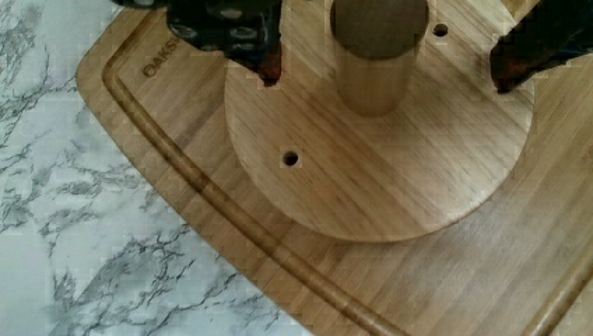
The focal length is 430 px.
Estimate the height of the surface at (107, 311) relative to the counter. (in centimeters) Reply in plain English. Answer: It's 0.0cm up.
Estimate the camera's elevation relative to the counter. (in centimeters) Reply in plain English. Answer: It's 23.3cm up.
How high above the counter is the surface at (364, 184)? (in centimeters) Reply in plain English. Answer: Its height is 3.8cm.
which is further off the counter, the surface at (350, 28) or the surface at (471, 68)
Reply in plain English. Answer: The surface at (350, 28) is higher.
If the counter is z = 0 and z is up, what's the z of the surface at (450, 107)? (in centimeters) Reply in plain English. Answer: It's 3.7cm up.
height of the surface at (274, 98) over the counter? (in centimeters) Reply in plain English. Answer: Its height is 4.0cm.
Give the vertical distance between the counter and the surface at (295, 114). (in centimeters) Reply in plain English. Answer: Its height is 4.0cm.
